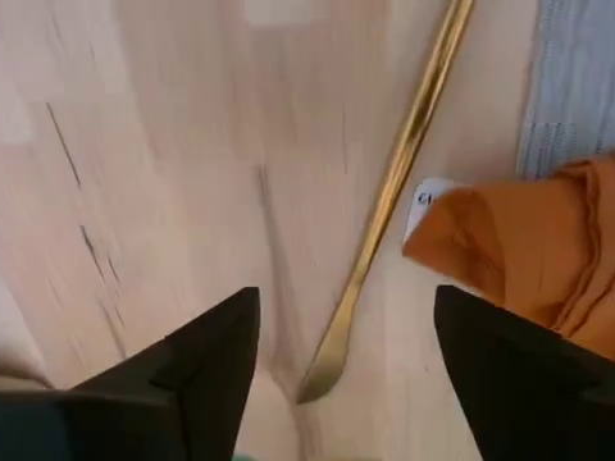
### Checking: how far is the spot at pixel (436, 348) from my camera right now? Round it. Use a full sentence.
Measured from the camera, the spot at pixel (436, 348) is 19 cm away.

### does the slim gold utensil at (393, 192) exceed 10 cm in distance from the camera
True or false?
true

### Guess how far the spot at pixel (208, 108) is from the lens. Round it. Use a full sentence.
The camera sees the spot at pixel (208, 108) at a depth of 14 cm.

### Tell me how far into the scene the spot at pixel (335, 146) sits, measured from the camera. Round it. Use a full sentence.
In camera coordinates, the spot at pixel (335, 146) has a depth of 15 cm.

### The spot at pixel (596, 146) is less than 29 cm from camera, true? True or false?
true

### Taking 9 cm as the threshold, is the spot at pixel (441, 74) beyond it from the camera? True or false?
true

